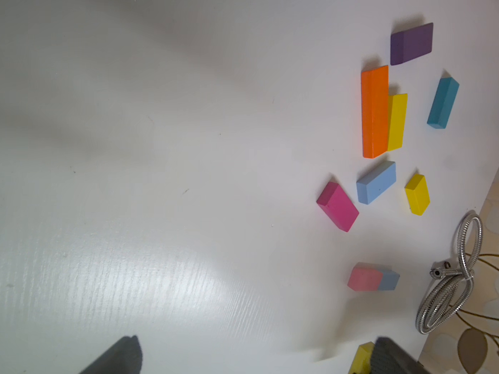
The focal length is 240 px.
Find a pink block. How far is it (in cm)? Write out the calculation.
Pixel: (334, 202)
Edges: (328, 215), (349, 197)
Size in pixels = √((349 - 328)² + (215 - 197)²) = 28 px
Real size ≈ 3.3 cm
Distance = focal length · real size / size in pixels = 240 · 3.3 / 28 = 28.3 cm
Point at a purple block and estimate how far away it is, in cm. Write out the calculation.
Pixel: (411, 42)
Edges: (408, 30), (415, 57)
Size in pixels = √((415 - 408)² + (57 - 30)²) = 28 px
Real size ≈ 2.9 cm
Distance = focal length · real size / size in pixels = 240 · 2.9 / 28 = 24.9 cm
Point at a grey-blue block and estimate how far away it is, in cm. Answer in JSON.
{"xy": [389, 279], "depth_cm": 39.0}
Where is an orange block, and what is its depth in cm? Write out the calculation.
Pixel: (375, 78)
Edges: (361, 112), (388, 111)
Size in pixels = √((388 - 361)² + (112 - 111)²) = 27 px
Real size ≈ 3.0 cm
Distance = focal length · real size / size in pixels = 240 · 3.0 / 27 = 26.7 cm
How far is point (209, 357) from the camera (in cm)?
25.1
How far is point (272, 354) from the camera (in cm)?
30.5
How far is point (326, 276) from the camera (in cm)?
32.2
